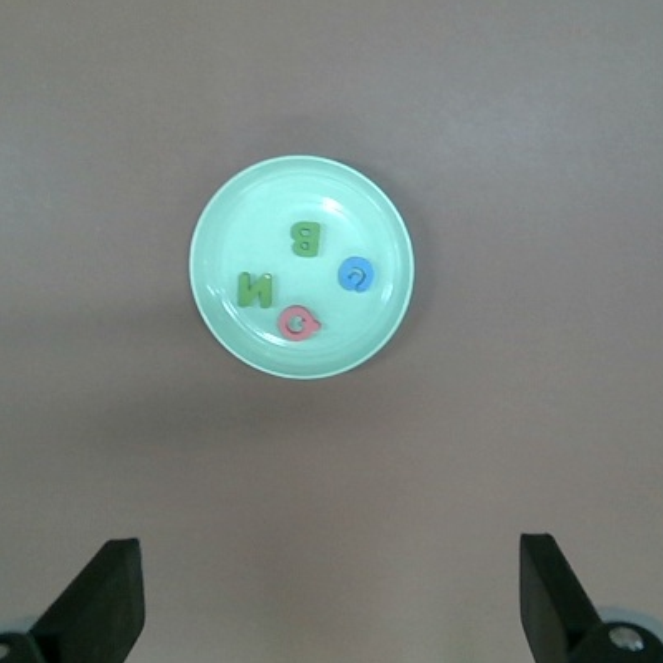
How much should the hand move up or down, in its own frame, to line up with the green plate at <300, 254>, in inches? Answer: 2.5 inches up
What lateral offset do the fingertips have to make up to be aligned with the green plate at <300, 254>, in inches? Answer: 2.0 inches to the left
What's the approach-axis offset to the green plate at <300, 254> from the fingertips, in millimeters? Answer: ~433 millimeters
